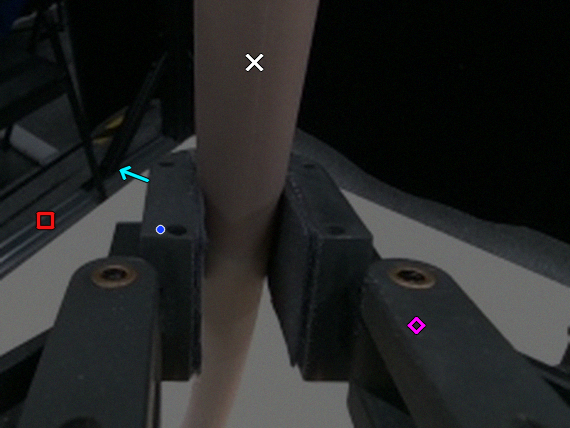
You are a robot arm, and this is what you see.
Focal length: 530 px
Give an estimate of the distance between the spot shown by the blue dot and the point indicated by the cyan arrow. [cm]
About 153.2 centimeters.
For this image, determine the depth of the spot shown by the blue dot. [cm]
About 8.1 centimeters.
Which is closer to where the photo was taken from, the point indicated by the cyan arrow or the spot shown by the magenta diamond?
The spot shown by the magenta diamond.
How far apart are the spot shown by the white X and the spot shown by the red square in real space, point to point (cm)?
About 142.8 centimeters.
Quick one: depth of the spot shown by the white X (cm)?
About 7.5 centimeters.
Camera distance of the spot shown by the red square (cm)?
About 135.2 centimeters.
